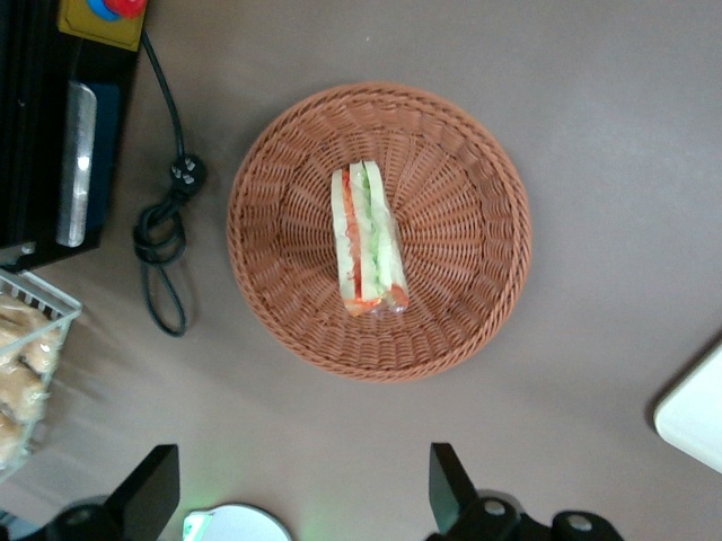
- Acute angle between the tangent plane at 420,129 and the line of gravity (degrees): 32
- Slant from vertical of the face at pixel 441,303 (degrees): 82
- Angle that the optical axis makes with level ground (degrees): 70
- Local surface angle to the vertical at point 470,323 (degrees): 32
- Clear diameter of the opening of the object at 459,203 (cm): 27.3
